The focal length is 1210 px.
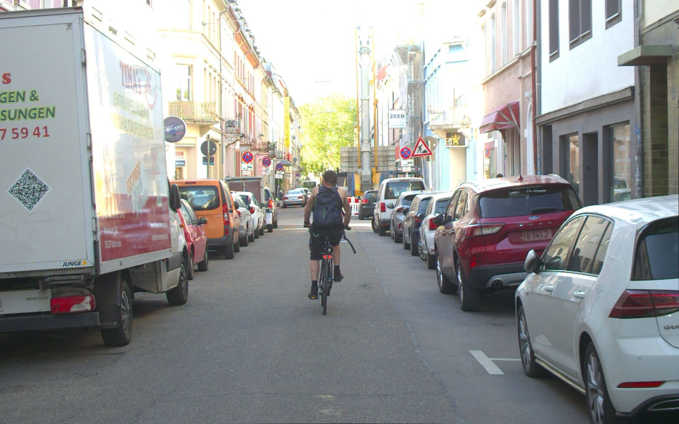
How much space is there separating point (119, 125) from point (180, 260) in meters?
3.94

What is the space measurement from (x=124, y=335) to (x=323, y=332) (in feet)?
7.12

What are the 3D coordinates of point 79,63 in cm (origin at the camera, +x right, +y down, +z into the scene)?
(-231, -129, 1085)

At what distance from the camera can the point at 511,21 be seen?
39.4 m

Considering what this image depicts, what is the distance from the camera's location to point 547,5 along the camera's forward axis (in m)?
31.8

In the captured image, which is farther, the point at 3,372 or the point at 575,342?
the point at 3,372

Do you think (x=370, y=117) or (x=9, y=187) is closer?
(x=9, y=187)

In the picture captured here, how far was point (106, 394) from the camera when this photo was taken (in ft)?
30.7

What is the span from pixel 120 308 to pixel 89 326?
34.0 inches

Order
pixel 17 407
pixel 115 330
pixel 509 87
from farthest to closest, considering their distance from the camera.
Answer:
pixel 509 87 → pixel 115 330 → pixel 17 407

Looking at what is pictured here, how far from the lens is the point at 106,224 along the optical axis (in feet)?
35.6

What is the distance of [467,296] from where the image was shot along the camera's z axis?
49.9 ft

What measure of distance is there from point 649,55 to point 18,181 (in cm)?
1198

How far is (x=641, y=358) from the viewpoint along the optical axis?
6.95 meters

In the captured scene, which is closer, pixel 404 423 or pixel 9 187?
pixel 404 423

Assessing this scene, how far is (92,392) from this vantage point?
9528mm

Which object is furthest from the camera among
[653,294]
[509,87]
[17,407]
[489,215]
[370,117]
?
[370,117]

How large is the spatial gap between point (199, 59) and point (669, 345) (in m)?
54.1

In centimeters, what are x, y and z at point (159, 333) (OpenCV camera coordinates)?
(-197, 138, 1340)

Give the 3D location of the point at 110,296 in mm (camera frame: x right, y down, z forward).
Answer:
(-2250, 871, 12017)

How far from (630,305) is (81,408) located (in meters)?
4.03

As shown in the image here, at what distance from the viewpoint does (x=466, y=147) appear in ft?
198

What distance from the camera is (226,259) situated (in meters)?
26.4
